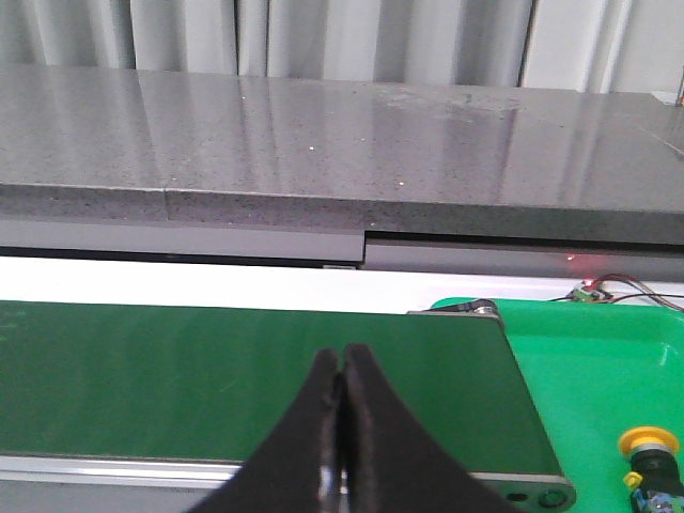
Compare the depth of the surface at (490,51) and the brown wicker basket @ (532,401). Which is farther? no brown wicker basket in this image
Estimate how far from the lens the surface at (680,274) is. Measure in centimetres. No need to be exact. 62 cm
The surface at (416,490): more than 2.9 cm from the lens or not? yep
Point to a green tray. (588,374)
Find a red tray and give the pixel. no red tray visible
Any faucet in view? nope
